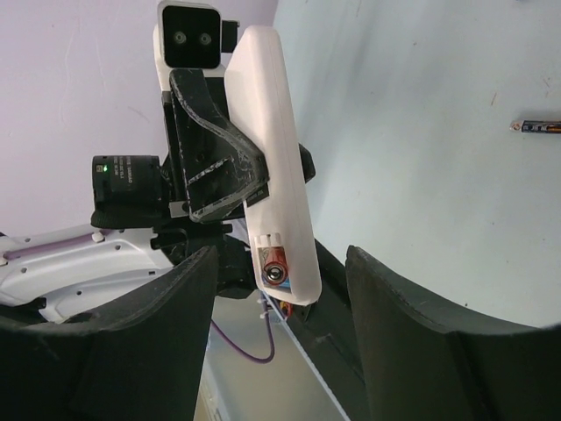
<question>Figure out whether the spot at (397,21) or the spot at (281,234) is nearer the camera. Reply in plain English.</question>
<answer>The spot at (281,234) is the nearer one.</answer>
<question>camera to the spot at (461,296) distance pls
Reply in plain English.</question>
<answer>About 31.7 cm from the camera.</answer>
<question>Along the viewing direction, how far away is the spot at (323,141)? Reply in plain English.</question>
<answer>The spot at (323,141) sits about 50.1 cm away.</answer>
